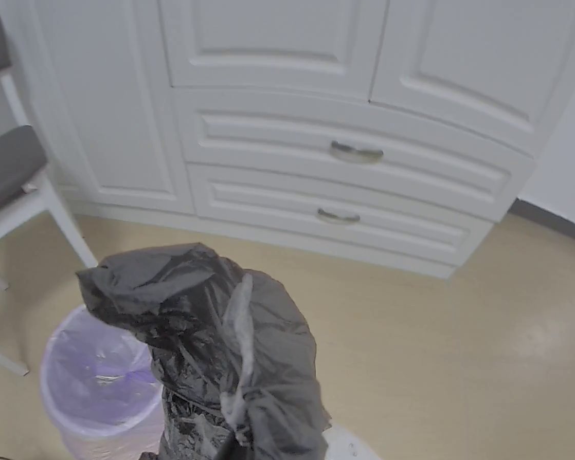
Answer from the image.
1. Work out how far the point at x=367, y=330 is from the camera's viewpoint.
Its depth is about 63.4cm.
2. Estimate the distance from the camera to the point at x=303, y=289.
Its depth is about 70.7cm.
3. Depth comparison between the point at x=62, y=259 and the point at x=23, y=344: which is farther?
The point at x=62, y=259, by depth.
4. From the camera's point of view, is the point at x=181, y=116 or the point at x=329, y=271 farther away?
The point at x=329, y=271, it's more distant.
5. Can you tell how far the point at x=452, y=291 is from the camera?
Somewhere near 75.3cm.
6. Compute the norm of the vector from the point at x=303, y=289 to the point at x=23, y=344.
Just about 81.7cm.
